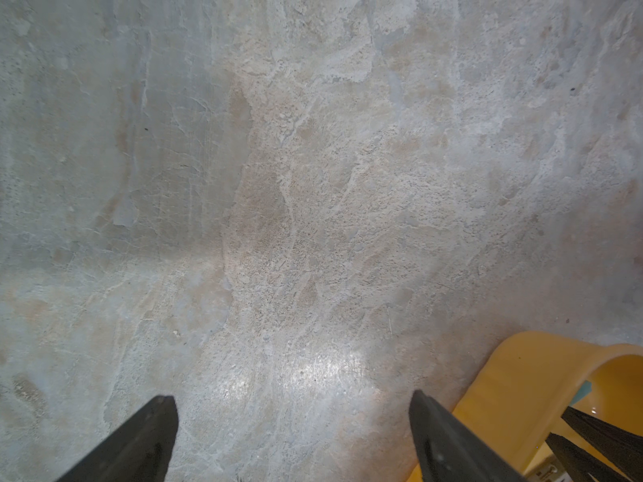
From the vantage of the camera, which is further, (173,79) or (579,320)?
(579,320)

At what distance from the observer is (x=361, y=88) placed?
0.196m

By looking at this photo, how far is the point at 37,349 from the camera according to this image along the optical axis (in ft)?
0.490

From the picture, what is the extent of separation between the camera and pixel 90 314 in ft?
0.514

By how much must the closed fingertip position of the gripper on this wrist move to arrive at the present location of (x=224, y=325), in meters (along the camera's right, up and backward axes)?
(-0.059, -0.001, -0.086)

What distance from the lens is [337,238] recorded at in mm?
197

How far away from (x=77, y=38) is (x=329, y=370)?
0.257m

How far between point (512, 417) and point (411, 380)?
6.4 centimetres

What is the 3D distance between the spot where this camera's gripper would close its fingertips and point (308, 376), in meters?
0.111

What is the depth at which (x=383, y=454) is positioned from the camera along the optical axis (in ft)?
0.707

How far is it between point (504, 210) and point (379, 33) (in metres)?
0.159

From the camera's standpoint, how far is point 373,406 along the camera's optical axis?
0.211 meters

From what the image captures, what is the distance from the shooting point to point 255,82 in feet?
0.580

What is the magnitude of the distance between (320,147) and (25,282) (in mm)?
202

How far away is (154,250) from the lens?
165 mm

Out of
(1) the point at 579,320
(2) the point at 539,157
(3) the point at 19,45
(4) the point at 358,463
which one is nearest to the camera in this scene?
(3) the point at 19,45

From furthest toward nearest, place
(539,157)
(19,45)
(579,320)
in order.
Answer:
(579,320), (539,157), (19,45)

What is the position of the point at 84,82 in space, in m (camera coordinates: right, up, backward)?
(-0.142, 0.089, -0.151)

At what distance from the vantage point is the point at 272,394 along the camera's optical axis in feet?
0.622

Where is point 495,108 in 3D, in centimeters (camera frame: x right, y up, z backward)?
(13.3, 9.5, -22.6)

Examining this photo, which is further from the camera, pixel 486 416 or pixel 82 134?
pixel 486 416

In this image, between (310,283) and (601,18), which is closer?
(310,283)

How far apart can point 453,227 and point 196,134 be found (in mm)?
197

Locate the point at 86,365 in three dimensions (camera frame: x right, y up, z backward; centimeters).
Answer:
(-15.1, -7.5, -15.7)

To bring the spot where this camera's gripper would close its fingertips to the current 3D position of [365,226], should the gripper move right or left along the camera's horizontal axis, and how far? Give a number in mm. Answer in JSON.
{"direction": "right", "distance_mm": 40}

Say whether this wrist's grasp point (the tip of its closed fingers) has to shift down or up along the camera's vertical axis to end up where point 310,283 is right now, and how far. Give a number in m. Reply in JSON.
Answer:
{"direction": "up", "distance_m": 0.025}

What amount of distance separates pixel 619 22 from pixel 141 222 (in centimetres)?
39.6
